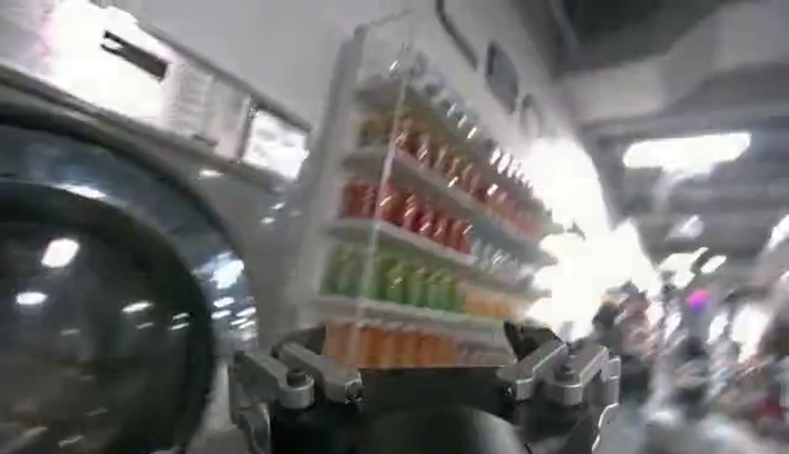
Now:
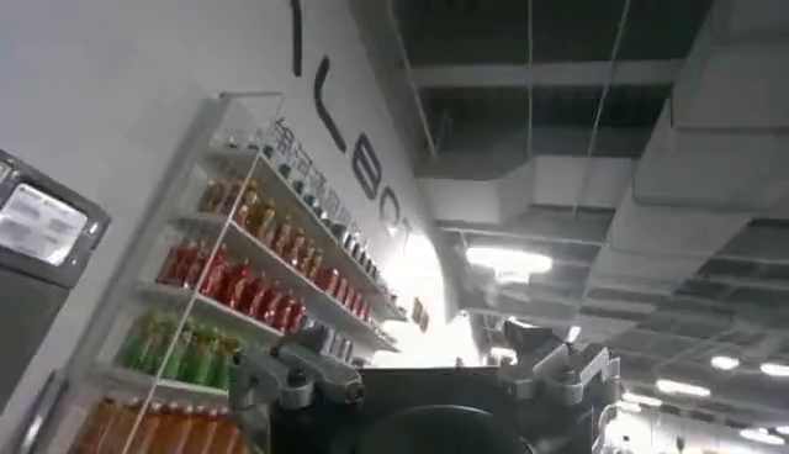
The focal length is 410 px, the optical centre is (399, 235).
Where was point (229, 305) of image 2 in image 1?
[405, 231]
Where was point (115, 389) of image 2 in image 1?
[326, 311]
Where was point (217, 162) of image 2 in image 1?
[366, 97]
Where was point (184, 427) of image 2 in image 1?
[388, 340]
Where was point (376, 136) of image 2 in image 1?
[507, 39]
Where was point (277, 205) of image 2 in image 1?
[429, 129]
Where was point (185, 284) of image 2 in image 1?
[364, 217]
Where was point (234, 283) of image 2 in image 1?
[403, 212]
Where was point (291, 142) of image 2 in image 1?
[426, 64]
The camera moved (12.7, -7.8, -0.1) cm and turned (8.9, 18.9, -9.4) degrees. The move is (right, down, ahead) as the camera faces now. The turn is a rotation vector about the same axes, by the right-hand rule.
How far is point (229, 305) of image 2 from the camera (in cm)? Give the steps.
In image 1: (405, 231)
Lens distortion: small
Without the rotation = (405, 231) rotated by (-8.9, -18.9, 9.4) degrees = (260, 286)
Disparity in x = 260 - 229 = 31 px
Pixels from centre = 260 - 399 = -139 px
Depth = (focal length * move right - pixels from centre * move ahead) / disparity = (410 * 12.7 - (-139) * (-0.1)) / 31 = (5207 - 13.9) / 31 = 5193.1 / 31 = 167.5 cm
